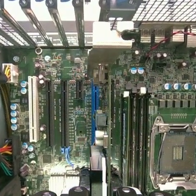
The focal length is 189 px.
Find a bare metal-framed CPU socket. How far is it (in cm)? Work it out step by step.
Pixel: (177, 152)
Endpoints: (177, 123), (178, 186)
Size in pixels = sqrt((178 - 177)^2 + (186 - 123)^2) = 63 px
Real size: about 8.7 cm
Distance = focal length * real size / size in pixels = 189 * 8.7 / 63 = 26.1 cm
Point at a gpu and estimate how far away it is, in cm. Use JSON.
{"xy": [98, 164], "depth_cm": 13.6}
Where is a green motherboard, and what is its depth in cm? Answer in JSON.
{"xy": [70, 71], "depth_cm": 25.3}
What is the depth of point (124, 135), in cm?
24.9
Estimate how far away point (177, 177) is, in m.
0.261
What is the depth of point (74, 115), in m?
0.257
